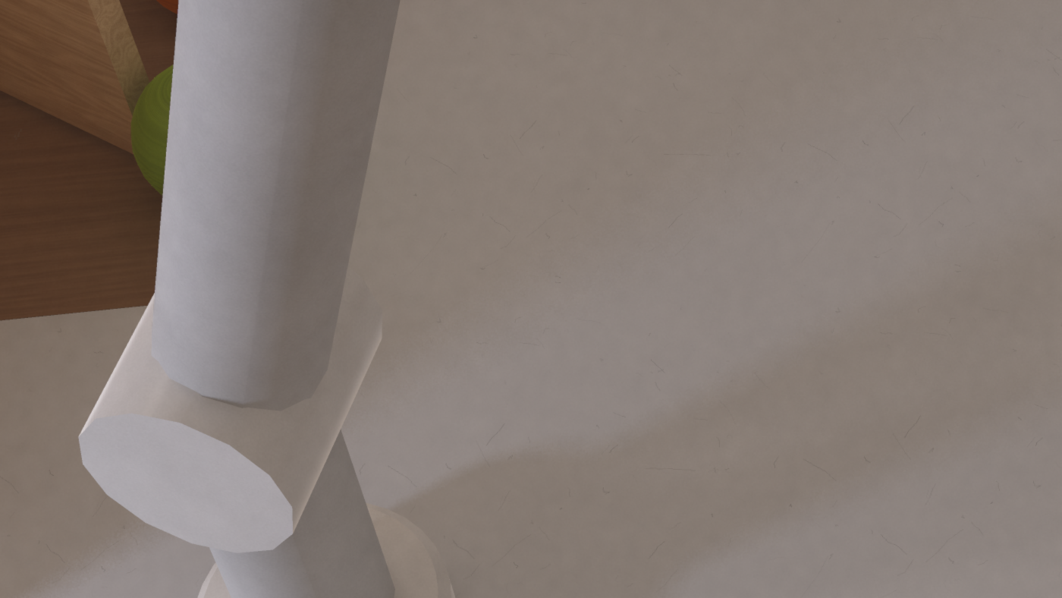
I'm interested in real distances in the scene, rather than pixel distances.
Operator: Give me the direct distance from pixel (159, 262) to pixel (742, 203). Round it. Answer in a sentence.
Robot: A string stretched from pixel (159, 262) to pixel (742, 203) would measure 36 cm.
Operator: ok so pixel (109, 473) and pixel (520, 92), which one is further away from the camera in this shot
Answer in a sentence.
Robot: In this photo, of pixel (109, 473) and pixel (520, 92), the more distant one is pixel (520, 92).
Operator: Would you say pixel (425, 564) is behind pixel (936, 36), depth-wise, from the camera's view?
Robot: Nope
Operator: What's the camera's distance to pixel (742, 203)? Round it. Tell me briefly.
Robot: Pixel (742, 203) is at a depth of 100 cm.
Operator: Range to pixel (159, 262)? Round it. Tell me briefly.
Robot: In camera coordinates, pixel (159, 262) has a depth of 70 cm.
